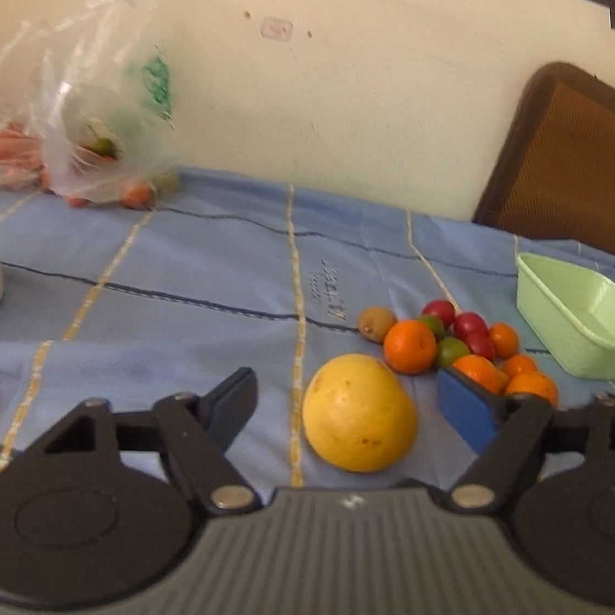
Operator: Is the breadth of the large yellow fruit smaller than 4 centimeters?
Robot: No
